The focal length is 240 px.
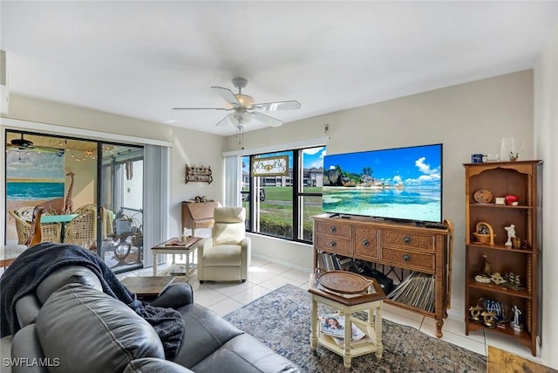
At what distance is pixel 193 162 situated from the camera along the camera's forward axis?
15.0 feet

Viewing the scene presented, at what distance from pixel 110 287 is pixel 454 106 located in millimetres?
3455

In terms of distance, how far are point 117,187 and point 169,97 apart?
193cm

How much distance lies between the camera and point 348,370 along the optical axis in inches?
70.0

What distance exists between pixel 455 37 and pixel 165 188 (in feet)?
13.9

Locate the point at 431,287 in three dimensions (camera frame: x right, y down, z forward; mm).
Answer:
(1491, 991, 2332)

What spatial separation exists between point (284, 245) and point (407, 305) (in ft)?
6.93

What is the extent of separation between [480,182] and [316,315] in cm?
203

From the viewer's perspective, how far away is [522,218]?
218 cm

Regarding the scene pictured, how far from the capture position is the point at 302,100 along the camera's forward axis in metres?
3.00

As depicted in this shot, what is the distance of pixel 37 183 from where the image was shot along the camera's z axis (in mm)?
3109

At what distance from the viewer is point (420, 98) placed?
2.74 meters

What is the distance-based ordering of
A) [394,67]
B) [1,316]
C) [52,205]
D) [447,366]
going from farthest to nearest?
[52,205] → [394,67] → [447,366] → [1,316]

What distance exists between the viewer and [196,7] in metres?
1.45

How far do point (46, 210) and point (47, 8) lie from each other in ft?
9.05

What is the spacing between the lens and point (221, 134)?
488 cm

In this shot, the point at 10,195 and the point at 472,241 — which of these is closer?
the point at 472,241

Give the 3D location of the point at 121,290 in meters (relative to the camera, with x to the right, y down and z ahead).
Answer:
(-1.05, 0.69, 1.59)

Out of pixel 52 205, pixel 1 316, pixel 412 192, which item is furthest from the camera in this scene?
pixel 52 205

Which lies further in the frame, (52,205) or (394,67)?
(52,205)

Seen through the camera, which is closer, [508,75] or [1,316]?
[1,316]

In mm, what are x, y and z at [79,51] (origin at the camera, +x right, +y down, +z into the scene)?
(-1607, -1090, 1920)

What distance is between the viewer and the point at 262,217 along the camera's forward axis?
4.70 meters
